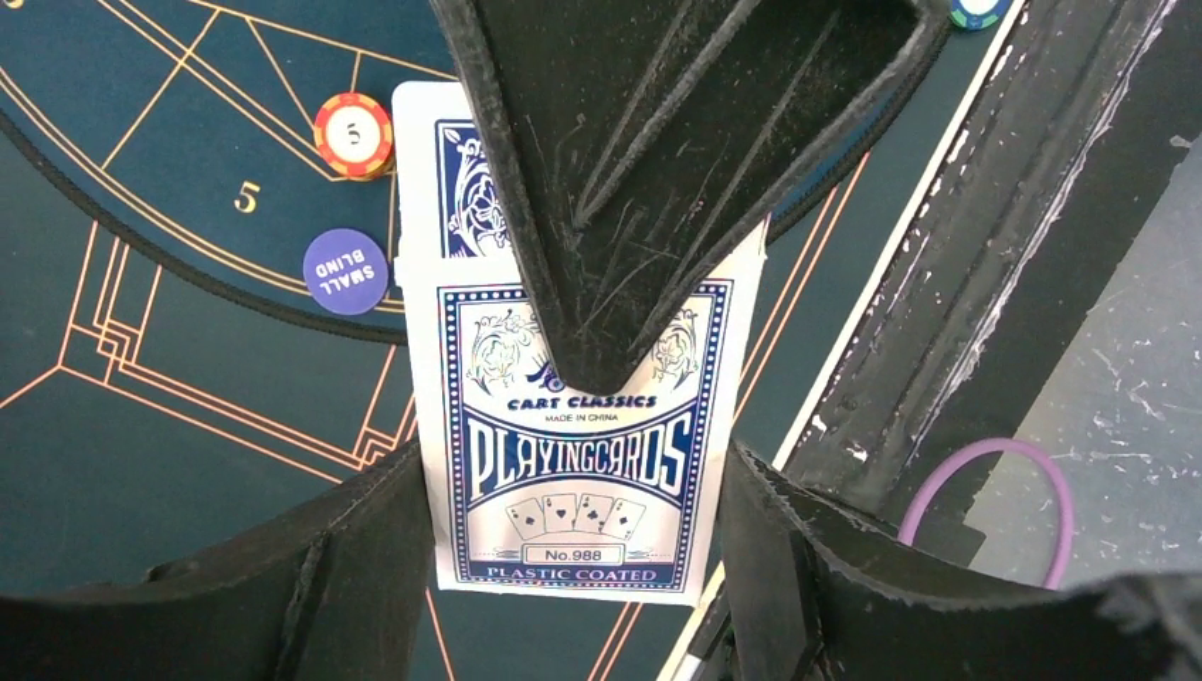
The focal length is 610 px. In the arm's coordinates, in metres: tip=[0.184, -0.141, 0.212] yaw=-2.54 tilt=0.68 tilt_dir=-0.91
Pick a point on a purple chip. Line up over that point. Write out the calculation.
Purple chip: pixel (343, 256)
Where the gripper would land: (577, 445)
Error right in the image ≈ -0.146 m
Error up in the image ≈ 0.041 m
Image right, in the arm's axes = (cos(yaw), sin(yaw)) = (cos(-2.54), sin(-2.54)) = (-0.824, -0.566)
Image up, in the arm's axes = (-sin(yaw), cos(yaw)) = (0.566, -0.824)
Move = error right · image right + error up · image up = -0.146 · (-0.824, -0.566) + 0.041 · (0.566, -0.824) = (0.144, 0.049) m
Target = tip + move = (0.184, -0.141) + (0.144, 0.049) = (0.328, -0.092) m
Length of the move = √(0.144² + 0.049²) = 0.152 m
Lined up before moving (within 0.02 m)? 0.152 ≥ 0.02, so no
